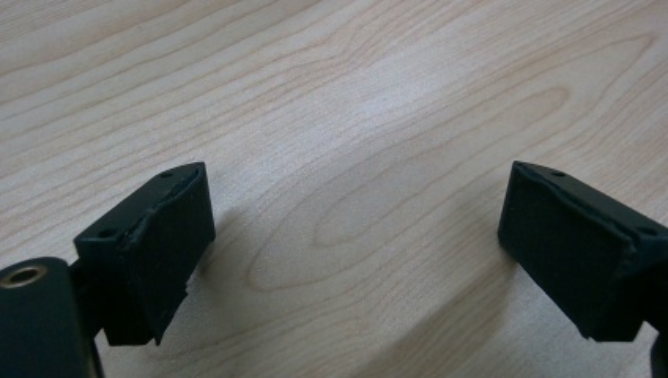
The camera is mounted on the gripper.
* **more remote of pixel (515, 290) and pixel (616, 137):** pixel (616, 137)
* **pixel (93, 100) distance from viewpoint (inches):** 5
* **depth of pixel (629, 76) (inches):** 5
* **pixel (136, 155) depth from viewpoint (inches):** 4
